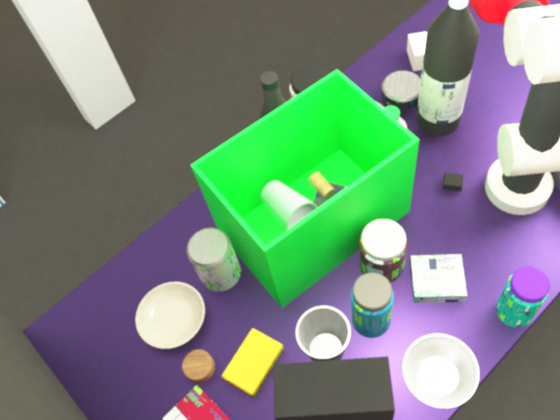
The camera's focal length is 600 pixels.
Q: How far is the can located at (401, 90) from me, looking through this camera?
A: 122.4 centimetres
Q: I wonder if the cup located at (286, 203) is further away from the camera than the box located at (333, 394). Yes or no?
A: yes
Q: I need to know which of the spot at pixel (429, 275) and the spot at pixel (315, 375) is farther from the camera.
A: the spot at pixel (429, 275)
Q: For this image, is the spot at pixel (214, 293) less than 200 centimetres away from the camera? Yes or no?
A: yes
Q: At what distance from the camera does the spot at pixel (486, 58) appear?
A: 128.7 centimetres
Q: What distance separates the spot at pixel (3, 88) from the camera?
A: 249.7 centimetres
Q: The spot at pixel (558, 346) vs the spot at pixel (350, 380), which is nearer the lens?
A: the spot at pixel (350, 380)
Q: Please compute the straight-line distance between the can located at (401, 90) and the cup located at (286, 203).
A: 38.2 centimetres
